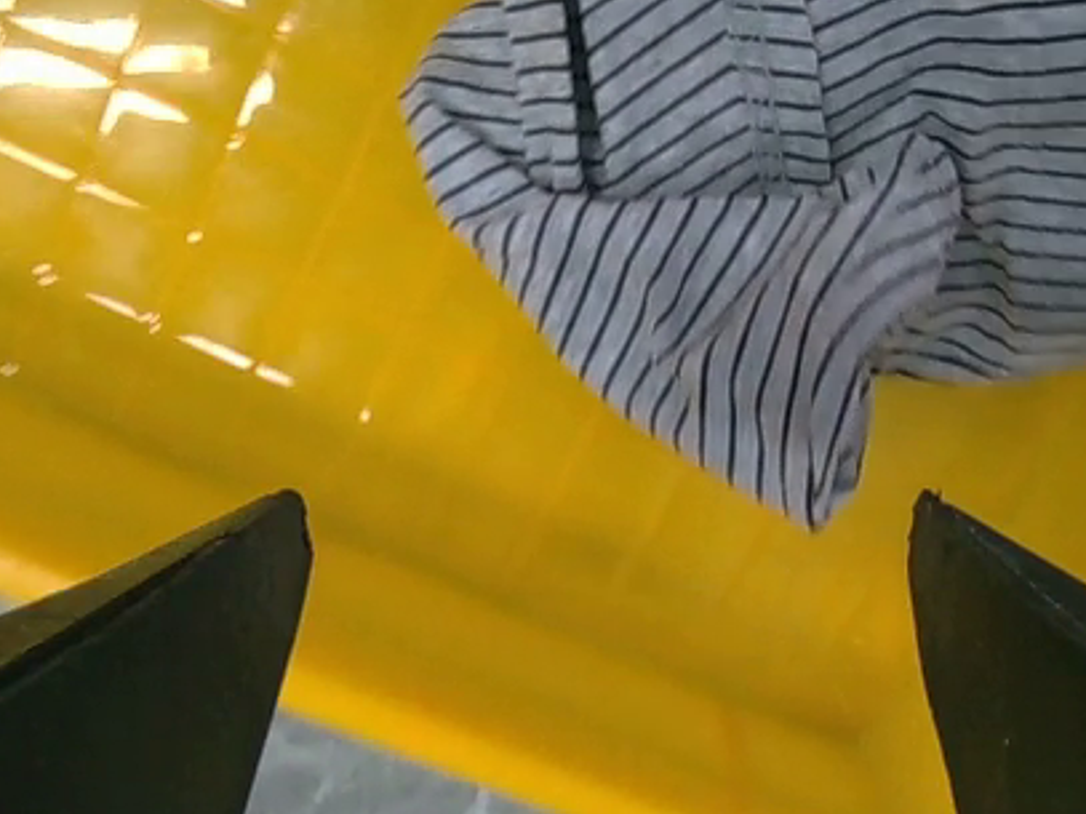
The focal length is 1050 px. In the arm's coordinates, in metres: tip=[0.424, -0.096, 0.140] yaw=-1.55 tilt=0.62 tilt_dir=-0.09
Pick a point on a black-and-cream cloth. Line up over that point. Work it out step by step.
Black-and-cream cloth: pixel (788, 116)
Going straight down, the gripper lands at: (590, 387)
Error right in the image: about 0.041 m
Error up in the image: about 0.056 m
Image right, in the arm's axes = (cos(yaw), sin(yaw)) = (cos(-1.55), sin(-1.55)) = (0.021, -1.000)
Image up, in the arm's axes = (-sin(yaw), cos(yaw)) = (1.000, 0.021)
Move = error right * image right + error up * image up = 0.041 * (0.021, -1.000) + 0.056 * (1.000, 0.021) = (0.057, -0.040) m
Goal = tip + move = (0.424, -0.096) + (0.057, -0.040) = (0.481, -0.136) m
Length of the move = sqrt(0.057^2 + (-0.040)^2) = 0.070 m
Lined up to begin with (within 0.02 m)? 0.070 >= 0.02, so no
